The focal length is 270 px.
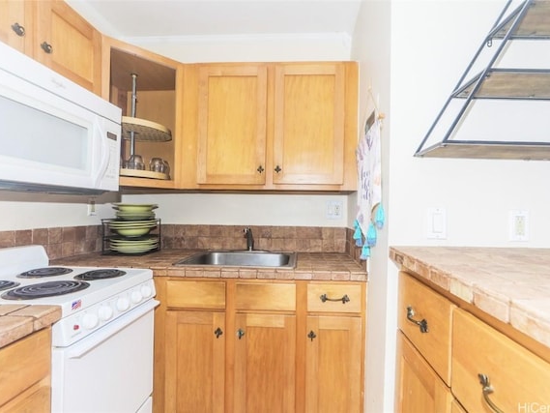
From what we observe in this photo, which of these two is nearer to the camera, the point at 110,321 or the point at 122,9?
the point at 110,321

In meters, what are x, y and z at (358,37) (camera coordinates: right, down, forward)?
(0.53, -1.07, 1.69)

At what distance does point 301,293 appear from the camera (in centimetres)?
140

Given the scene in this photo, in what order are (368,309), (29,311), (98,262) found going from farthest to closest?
(98,262), (368,309), (29,311)

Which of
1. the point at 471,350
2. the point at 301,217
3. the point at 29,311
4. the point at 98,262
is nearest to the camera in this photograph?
the point at 471,350

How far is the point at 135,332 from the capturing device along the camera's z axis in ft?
4.15

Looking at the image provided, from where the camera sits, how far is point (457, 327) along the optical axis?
2.06 ft

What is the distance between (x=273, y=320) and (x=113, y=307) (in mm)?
726

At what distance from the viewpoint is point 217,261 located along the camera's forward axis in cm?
198

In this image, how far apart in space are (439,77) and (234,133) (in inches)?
45.1

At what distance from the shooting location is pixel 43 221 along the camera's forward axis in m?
1.55

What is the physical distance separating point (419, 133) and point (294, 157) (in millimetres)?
811

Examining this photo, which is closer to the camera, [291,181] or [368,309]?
[368,309]

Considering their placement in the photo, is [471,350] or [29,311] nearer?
[471,350]

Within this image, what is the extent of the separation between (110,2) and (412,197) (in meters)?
2.12

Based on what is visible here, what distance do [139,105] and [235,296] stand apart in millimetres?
1551

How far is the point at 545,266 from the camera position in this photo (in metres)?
0.66

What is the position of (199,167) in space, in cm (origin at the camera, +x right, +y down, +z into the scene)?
(-48, -25, 175)

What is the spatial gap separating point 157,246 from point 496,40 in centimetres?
212

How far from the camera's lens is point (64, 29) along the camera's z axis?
133 cm

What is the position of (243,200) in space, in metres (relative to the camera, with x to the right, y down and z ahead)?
(-0.24, -0.04, 2.05)

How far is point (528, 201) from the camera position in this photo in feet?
3.12

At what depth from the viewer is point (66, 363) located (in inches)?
35.9
